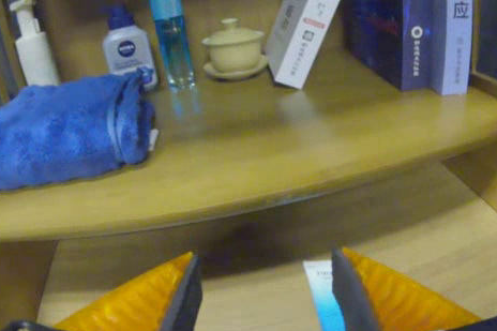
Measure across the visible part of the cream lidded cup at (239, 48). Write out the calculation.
True span ≈ 7.1 cm
Endpoints: (205, 50), (262, 48)
Span in pixels = √((262 − 205)² + (50 − 48)²) = 57 px
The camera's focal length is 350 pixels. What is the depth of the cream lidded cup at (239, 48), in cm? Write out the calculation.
Distance = focal length × true span / span in pixels = 350 × 7.1 / 57 = 43.6 cm
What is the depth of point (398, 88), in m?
0.365
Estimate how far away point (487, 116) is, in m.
0.283
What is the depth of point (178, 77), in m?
0.446
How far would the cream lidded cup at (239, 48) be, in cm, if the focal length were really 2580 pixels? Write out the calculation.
Distance = focal length × true span / span in pixels = 2580 × 7.1 / 57 = 321.4 cm
